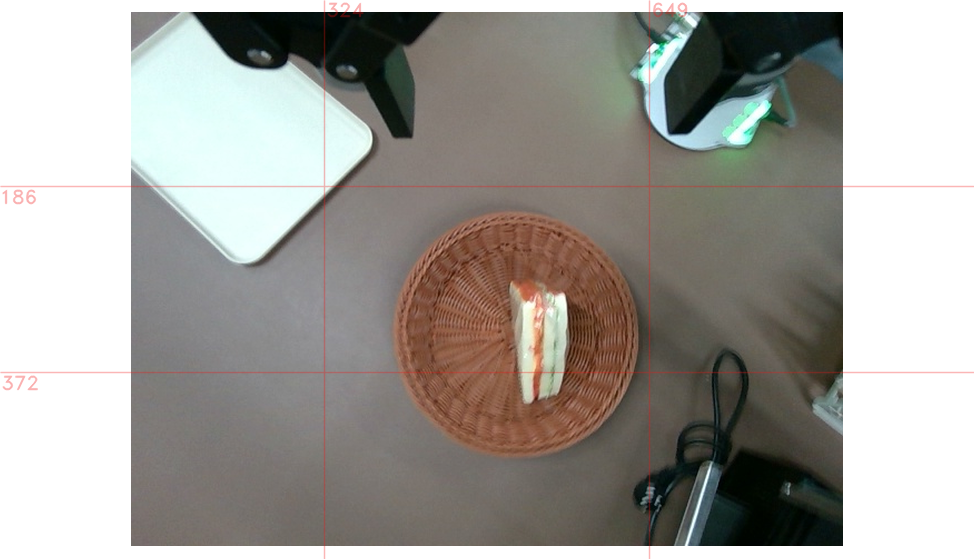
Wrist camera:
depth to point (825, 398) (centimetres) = 55.6
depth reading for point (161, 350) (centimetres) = 55.6
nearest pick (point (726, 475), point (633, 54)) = point (726, 475)
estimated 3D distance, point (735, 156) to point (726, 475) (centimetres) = 44.2
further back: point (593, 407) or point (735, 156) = point (735, 156)
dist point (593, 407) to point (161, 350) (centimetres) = 55.3
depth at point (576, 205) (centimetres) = 61.4
